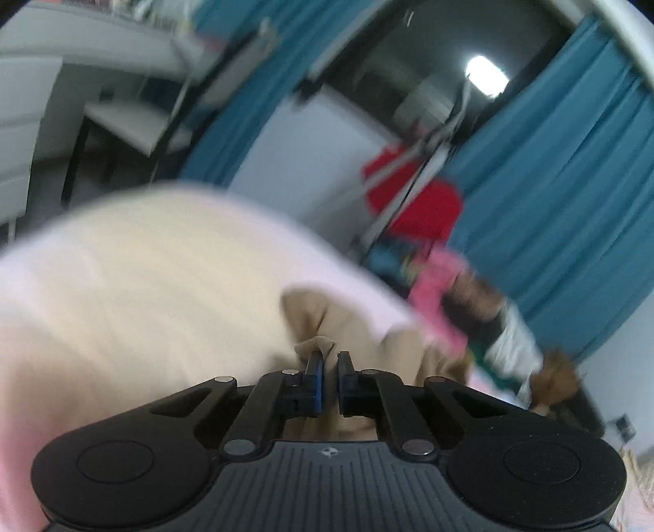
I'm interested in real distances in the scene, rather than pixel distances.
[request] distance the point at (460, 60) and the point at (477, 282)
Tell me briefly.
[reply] I'd say 111.4 centimeters.
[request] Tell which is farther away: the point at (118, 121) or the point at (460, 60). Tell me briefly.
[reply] The point at (460, 60) is further.
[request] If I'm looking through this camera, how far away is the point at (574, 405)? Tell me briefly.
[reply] Looks like 122.5 centimeters.
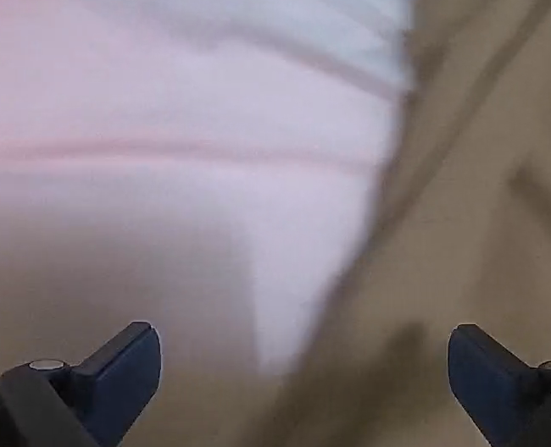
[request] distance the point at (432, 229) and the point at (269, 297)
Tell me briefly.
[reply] I'd say 5.7 centimeters.
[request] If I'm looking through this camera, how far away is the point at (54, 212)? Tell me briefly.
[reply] Looks like 18.4 centimeters.
